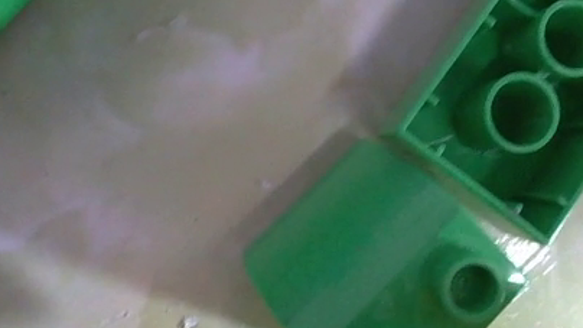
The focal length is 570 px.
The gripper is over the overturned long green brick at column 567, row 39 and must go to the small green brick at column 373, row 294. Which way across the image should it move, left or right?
left
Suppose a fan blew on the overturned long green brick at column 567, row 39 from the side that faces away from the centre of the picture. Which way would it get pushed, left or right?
left
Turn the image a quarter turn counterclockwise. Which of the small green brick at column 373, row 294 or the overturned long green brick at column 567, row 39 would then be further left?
the overturned long green brick
